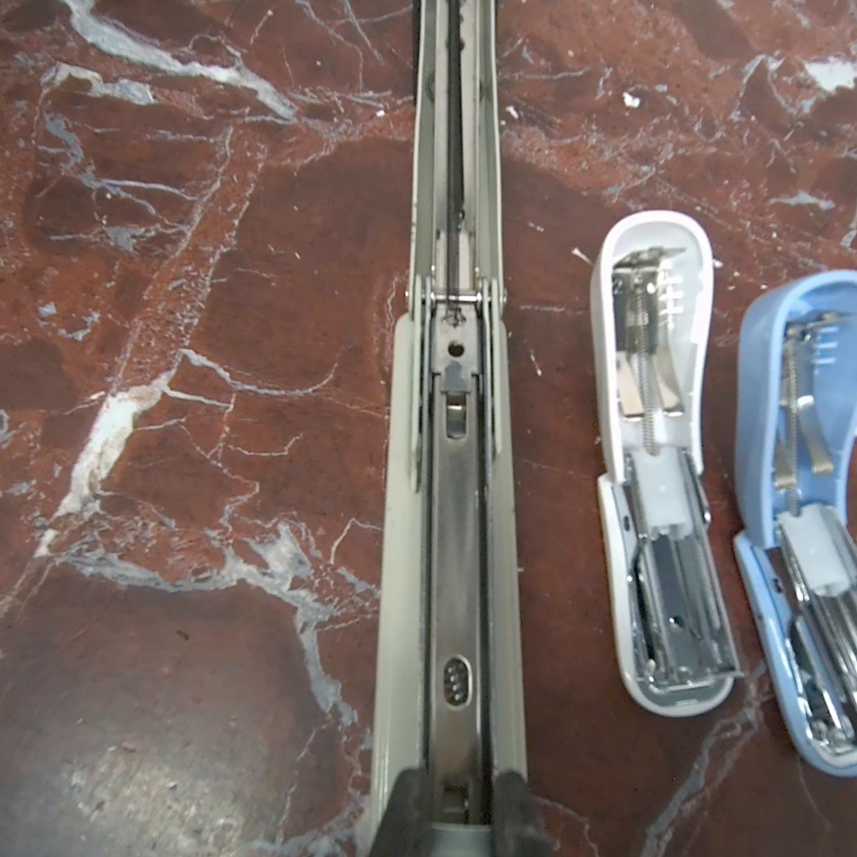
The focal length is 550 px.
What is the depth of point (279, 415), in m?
0.155
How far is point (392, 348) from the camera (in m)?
0.163
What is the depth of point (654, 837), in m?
0.133
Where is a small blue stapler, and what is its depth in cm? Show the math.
Pixel: (853, 710)
Edges: (793, 282), (849, 776)
Size in pixels = √((849 − 793)² + (776 − 282)²) = 497 px
True size ≈ 11.1 cm
Distance = focal length × true size ÷ size in pixels = 550 × 11.1 ÷ 497 = 12.3 cm
